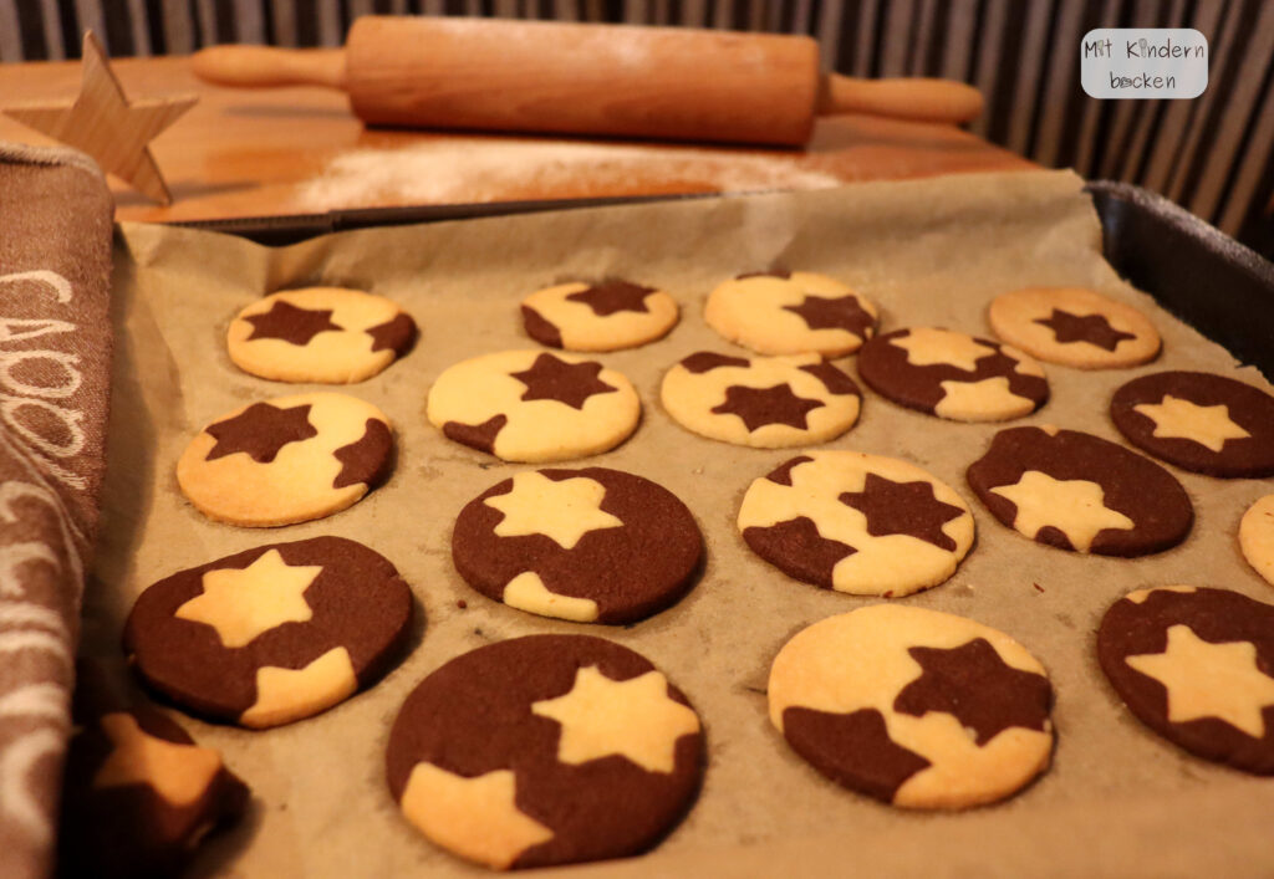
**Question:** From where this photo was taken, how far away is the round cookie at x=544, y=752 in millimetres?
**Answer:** 317 mm

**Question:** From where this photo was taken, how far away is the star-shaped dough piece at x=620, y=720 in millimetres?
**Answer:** 326 mm

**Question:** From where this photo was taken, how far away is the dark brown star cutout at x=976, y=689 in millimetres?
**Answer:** 339 mm

